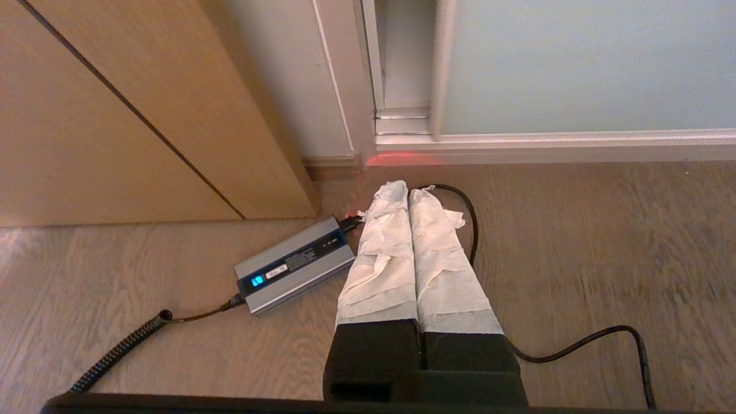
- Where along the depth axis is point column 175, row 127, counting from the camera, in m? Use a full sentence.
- The camera is separated from point column 175, row 127 by 0.517 m.
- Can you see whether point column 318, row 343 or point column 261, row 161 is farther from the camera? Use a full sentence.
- Comparing how far point column 318, row 343 and point column 261, row 161 are from the camera, the farther is point column 318, row 343.
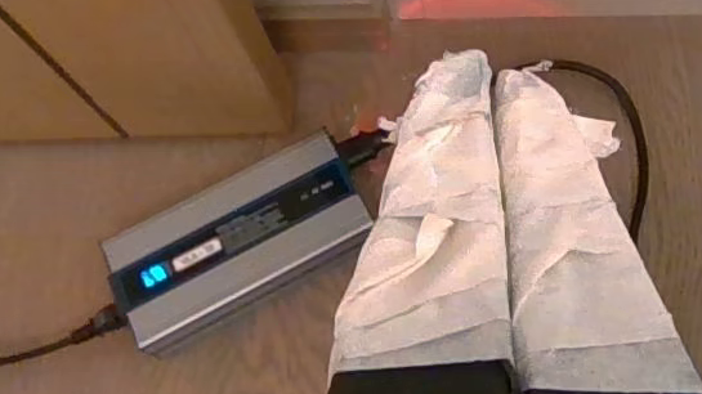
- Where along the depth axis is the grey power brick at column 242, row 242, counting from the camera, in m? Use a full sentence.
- The camera is separated from the grey power brick at column 242, row 242 by 0.734 m.
